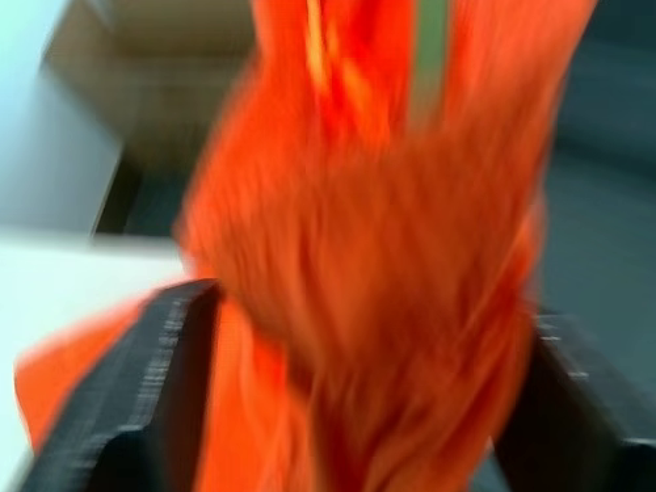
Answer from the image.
(1) How far is the point at 638,437 from me, looking through this camera?
(a) 3.7 cm (b) 6.1 cm
Solution: (b)
(2) In the actual world, the point at 563,370 is how far from the point at 638,437 (cm)?
Solution: 1.1 cm
(3) Camera-to-point at 633,446 range?
(a) 10.7 cm (b) 6.1 cm
Solution: (b)
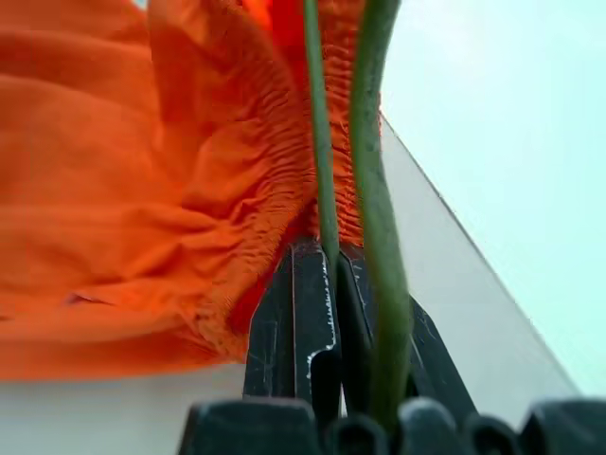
(4) How far is the point at 24,158 from me, looking through this camera?
(a) 18.2 cm (b) 7.9 cm (c) 12.0 cm
Solution: (a)
(5) In the actual world, the point at 144,104 is how far from the point at 96,231?
(a) 8.3 cm (b) 15.5 cm (c) 29.1 cm
Solution: (a)
(6) Camera-to-point at 96,231 range?
(a) 16.7 cm (b) 32.5 cm
Solution: (a)
